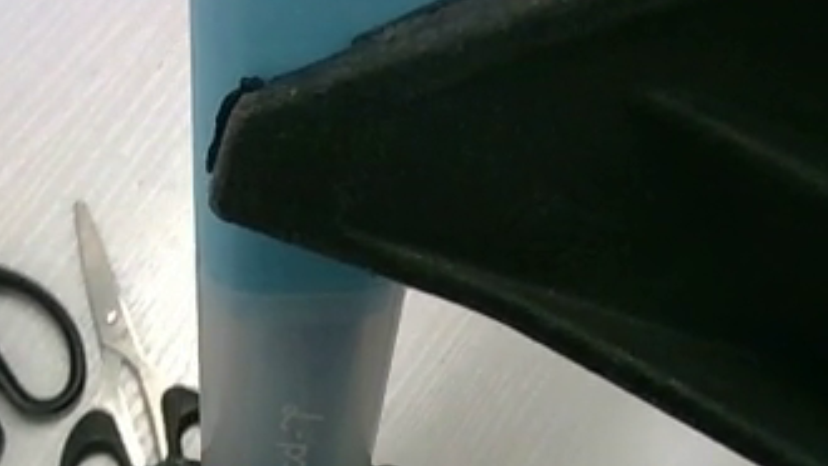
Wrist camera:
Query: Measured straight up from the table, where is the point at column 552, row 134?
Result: ~232 mm
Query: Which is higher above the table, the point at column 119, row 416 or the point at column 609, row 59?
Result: the point at column 609, row 59
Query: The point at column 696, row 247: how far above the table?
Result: ~230 mm
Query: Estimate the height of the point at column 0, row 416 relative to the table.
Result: ~0 mm
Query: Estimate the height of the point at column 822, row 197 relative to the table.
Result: ~237 mm
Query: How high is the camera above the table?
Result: ~299 mm
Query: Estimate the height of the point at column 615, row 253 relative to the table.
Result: ~226 mm
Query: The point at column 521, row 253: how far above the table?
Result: ~223 mm
